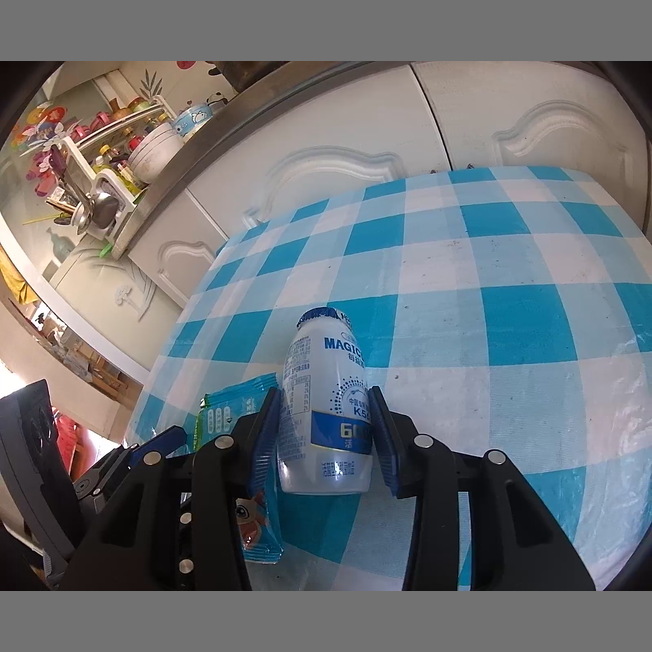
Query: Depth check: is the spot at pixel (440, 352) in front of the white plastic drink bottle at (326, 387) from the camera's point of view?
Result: nope
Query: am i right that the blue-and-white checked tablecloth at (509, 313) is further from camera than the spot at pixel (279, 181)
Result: nope
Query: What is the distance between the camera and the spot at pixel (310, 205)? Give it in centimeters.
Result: 34.8 cm
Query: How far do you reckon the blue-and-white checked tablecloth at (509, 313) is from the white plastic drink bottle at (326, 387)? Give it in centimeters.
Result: 11.3 cm
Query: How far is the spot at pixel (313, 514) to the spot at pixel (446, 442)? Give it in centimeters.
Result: 7.6 cm
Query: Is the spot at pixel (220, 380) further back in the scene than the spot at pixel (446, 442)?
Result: yep
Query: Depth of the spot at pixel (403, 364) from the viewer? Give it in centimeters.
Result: 13.6 cm
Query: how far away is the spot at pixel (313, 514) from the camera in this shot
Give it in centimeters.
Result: 10.5 cm
